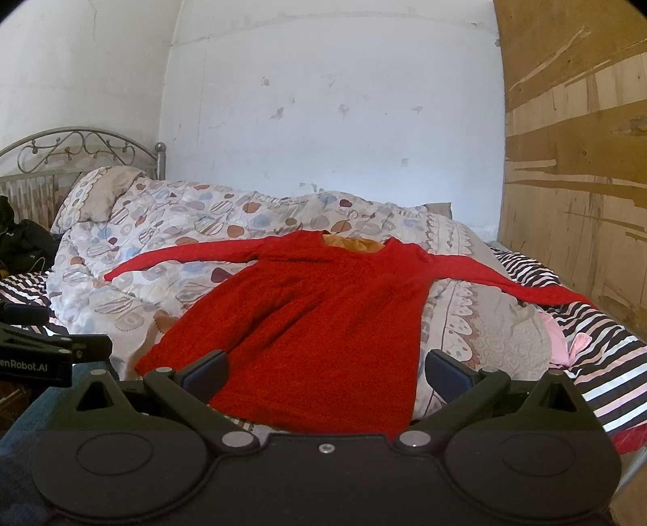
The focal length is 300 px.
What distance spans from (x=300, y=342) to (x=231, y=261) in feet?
1.218

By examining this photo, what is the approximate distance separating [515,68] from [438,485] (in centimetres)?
184.0

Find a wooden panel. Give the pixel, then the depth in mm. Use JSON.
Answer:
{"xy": [574, 162], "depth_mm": 737}

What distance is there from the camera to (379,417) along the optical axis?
0.254 m

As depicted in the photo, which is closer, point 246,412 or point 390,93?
point 246,412

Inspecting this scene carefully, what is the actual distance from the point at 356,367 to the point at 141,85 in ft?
7.483

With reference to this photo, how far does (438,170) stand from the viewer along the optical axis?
1560 mm

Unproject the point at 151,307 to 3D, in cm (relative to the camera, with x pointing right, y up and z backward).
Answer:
(-28.7, -4.6, -43.1)

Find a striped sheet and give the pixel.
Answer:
(606, 348)

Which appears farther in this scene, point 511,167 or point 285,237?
point 511,167

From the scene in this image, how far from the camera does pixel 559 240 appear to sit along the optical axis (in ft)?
2.889

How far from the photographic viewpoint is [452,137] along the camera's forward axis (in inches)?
58.33

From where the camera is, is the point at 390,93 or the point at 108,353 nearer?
the point at 108,353

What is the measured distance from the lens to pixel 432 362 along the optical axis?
4.72 inches

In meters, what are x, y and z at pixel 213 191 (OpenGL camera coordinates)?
(-0.416, 0.318, -1.017)

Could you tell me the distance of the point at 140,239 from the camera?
730mm

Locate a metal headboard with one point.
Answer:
(80, 149)

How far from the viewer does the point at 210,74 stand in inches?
64.38

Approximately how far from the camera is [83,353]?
273 mm

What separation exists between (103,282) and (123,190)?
587mm
